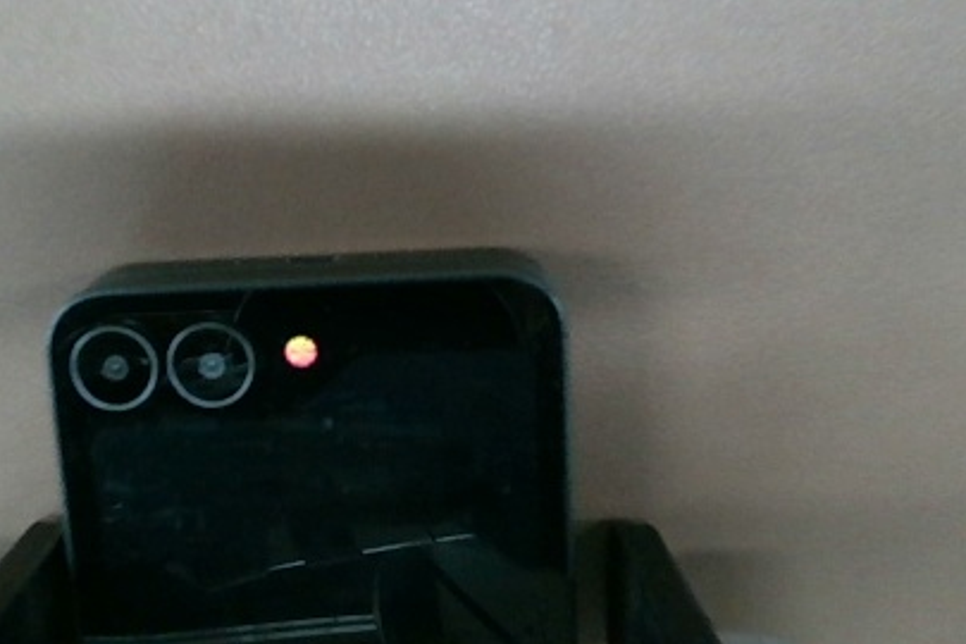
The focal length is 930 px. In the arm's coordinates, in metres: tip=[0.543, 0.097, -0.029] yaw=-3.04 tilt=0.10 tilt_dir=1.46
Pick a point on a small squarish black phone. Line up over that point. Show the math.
Small squarish black phone: pixel (313, 509)
Spot straight below the gripper: (345, 548)
Gap right in the image ≈ 0.000 m
Gap up in the image ≈ 0.026 m
Image right, in the arm's axes = (cos(yaw), sin(yaw)) = (cos(-3.04), sin(-3.04)) = (-0.995, -0.101)
Image up, in the arm's axes = (-sin(yaw), cos(yaw)) = (0.101, -0.995)
Move = gap right × image right + gap up × image up = 0.000 × (-0.995, -0.101) + 0.026 × (0.101, -0.995) = (0.003, -0.026) m
New position = tip + move = (0.543, 0.097) + (0.003, -0.026) = (0.546, 0.071) m
Length of the move = √(0.003² + (-0.026)²) = 0.026 m
Already lined up (within 0.02 m)? 0.026 ≥ 0.02, so no
